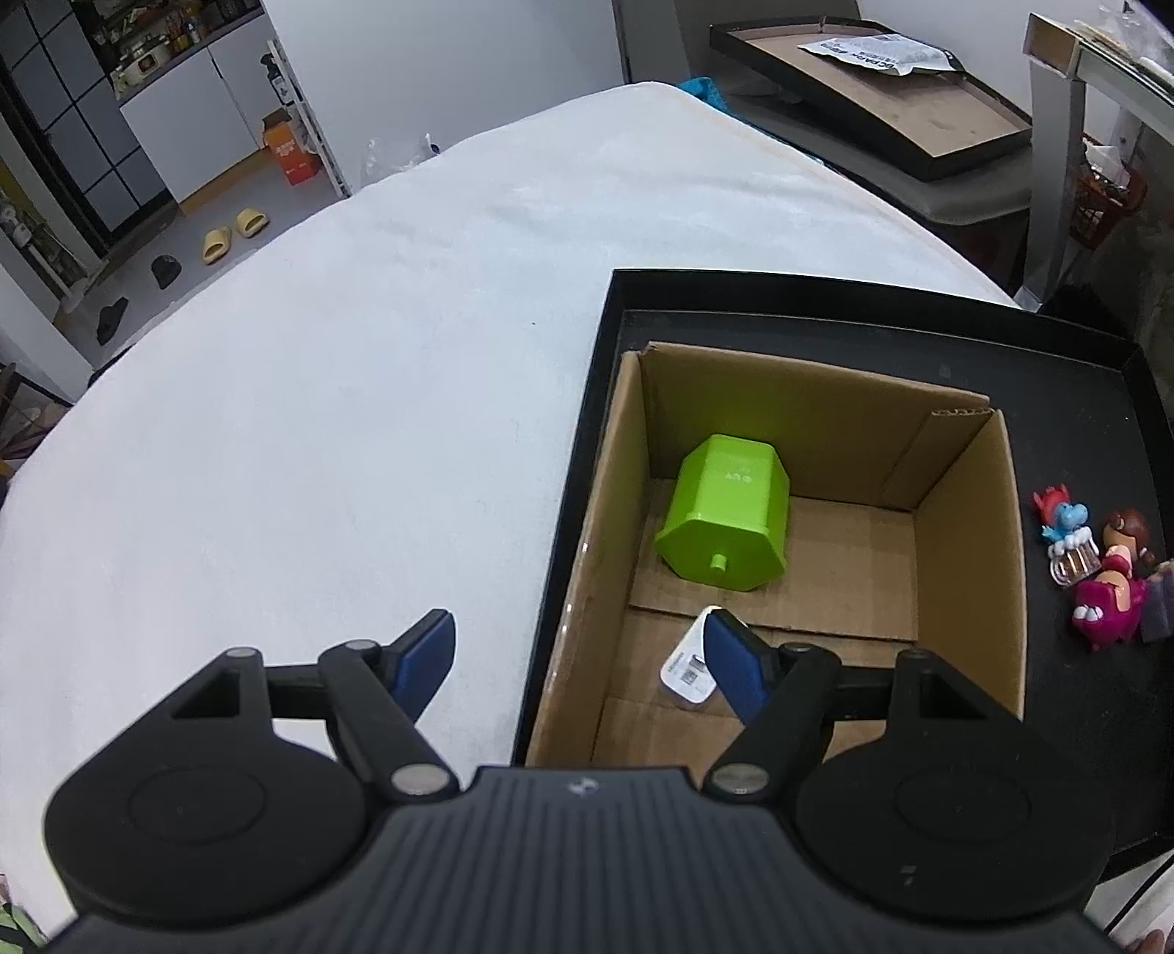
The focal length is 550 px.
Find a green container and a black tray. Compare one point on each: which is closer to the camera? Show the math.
Green container: pixel (723, 534), depth ≈ 20.6 cm
Black tray: pixel (1041, 365), depth ≈ 27.0 cm
Comparison: 20.6 < 27.0
Closer to the camera: green container
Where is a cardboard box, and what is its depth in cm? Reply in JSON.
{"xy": [902, 534], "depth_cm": 23.6}
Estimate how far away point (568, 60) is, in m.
1.214
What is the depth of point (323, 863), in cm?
4.2
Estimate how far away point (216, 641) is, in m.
0.282
